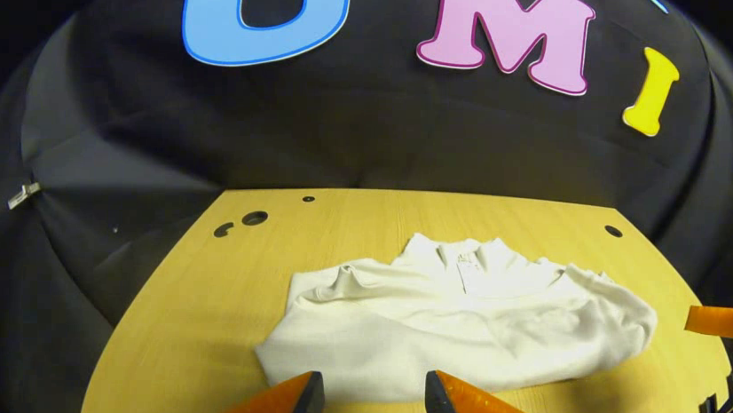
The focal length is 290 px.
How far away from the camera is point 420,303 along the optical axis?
334 mm

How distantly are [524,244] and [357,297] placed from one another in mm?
345

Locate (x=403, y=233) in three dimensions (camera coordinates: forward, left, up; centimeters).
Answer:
(50.8, -6.7, -5.4)

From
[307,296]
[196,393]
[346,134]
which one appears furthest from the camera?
[346,134]

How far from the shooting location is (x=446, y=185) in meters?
0.614

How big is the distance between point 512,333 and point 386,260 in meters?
0.228

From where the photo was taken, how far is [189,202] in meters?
0.601

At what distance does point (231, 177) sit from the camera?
586 mm

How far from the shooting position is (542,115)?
45.2cm

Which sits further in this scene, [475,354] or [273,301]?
[273,301]

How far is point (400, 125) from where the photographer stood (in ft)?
1.688

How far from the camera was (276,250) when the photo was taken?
1.508 feet

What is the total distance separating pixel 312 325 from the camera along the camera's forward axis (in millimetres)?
302

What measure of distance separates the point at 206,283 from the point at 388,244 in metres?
0.310

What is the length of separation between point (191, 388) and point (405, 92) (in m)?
0.583

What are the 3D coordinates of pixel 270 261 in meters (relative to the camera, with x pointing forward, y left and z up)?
(0.432, 0.157, -0.097)

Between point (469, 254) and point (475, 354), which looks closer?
point (475, 354)

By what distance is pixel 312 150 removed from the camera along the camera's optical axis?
0.552 metres

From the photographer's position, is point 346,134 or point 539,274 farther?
point 346,134

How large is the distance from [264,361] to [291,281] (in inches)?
5.59

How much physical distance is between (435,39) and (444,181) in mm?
345

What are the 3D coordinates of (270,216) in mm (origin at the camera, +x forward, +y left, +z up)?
(562, 198, -18)

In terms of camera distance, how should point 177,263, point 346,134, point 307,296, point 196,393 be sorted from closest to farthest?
point 196,393 → point 307,296 → point 177,263 → point 346,134
